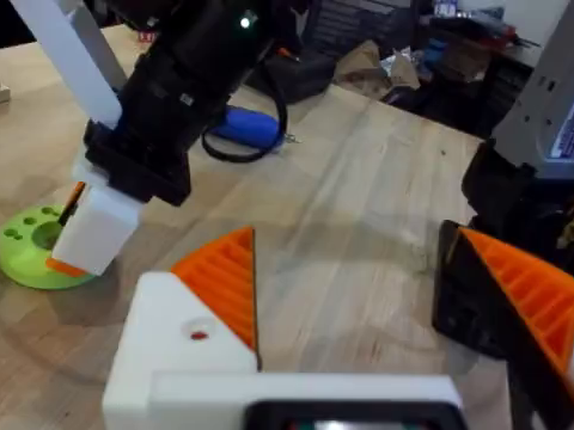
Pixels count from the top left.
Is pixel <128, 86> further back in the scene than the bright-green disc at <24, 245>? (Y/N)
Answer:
N
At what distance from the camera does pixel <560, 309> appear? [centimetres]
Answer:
16.1 centimetres
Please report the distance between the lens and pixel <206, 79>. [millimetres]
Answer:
246 millimetres
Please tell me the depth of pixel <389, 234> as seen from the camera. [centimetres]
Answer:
52.5 centimetres
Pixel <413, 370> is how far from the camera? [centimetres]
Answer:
36.7 centimetres
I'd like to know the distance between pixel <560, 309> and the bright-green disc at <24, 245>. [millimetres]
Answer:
344 millimetres
